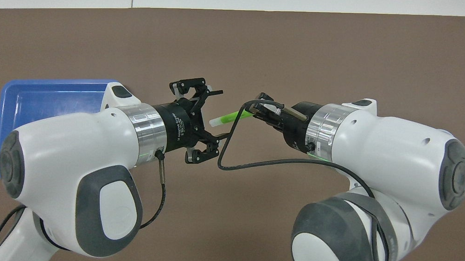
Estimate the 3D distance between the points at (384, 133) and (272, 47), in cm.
63.6
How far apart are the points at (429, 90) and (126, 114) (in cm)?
81.2
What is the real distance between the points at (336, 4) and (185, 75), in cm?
49.2
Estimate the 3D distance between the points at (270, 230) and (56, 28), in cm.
84.4
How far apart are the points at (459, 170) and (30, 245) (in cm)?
52.4
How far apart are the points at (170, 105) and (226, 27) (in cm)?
51.2
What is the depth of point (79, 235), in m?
0.36
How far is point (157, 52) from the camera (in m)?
0.92
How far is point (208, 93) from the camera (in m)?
0.57
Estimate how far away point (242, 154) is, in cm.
87.9
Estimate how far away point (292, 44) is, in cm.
92.6
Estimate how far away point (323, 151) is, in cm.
40.5
